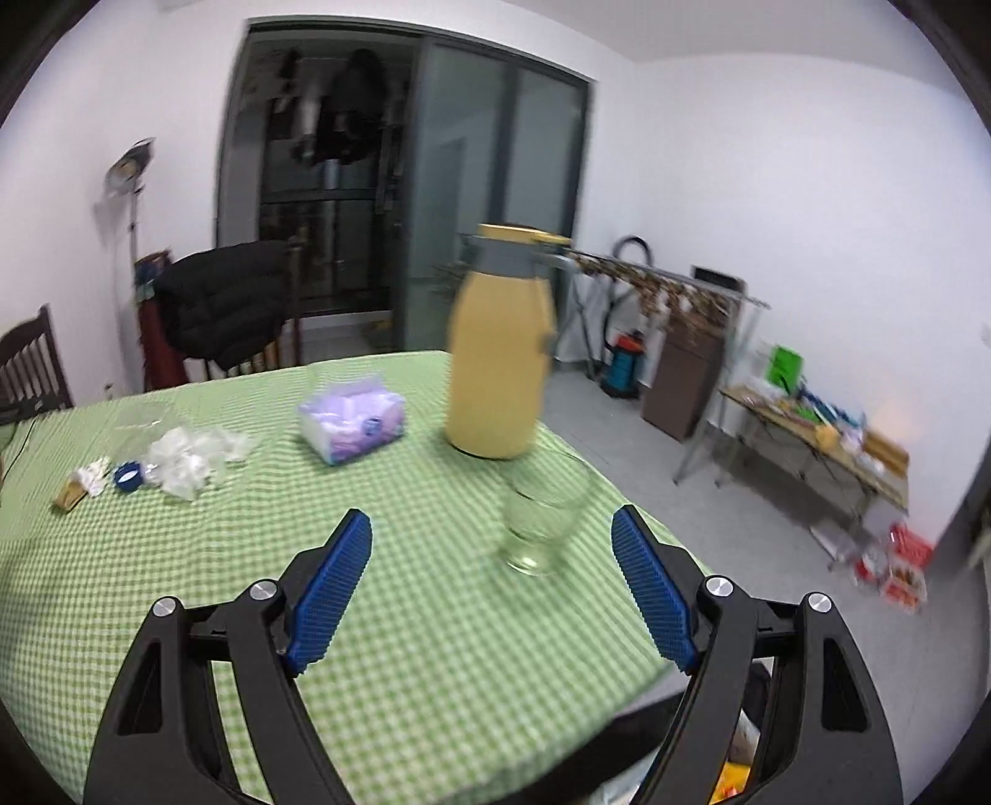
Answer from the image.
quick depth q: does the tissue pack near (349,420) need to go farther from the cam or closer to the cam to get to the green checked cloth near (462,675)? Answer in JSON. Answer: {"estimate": "closer"}
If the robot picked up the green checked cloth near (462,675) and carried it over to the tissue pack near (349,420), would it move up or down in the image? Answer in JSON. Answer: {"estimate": "up"}
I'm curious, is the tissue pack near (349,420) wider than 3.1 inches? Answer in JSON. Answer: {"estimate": true}
